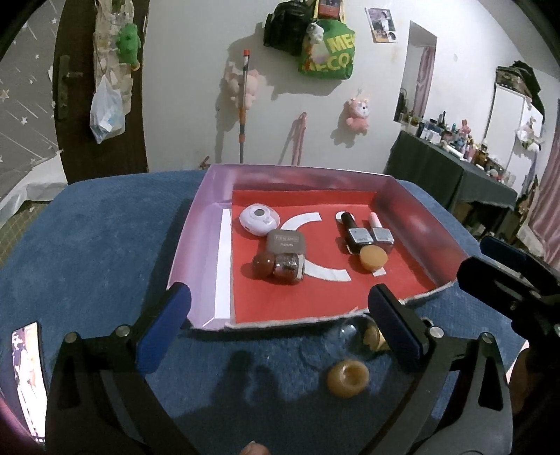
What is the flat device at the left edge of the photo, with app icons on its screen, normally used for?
Making calls and using apps
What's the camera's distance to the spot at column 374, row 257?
Roughly 25.2 centimetres.
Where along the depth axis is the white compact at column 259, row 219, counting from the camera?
Roughly 27.9 centimetres.
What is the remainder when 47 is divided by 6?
5
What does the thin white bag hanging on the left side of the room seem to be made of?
It seems to be made of thin plastic.
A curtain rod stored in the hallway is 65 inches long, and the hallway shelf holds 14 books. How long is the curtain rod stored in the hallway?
65 inches
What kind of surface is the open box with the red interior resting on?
It is resting on a table covered with a dark blue cloth.
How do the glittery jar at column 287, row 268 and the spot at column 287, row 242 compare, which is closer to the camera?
The glittery jar.
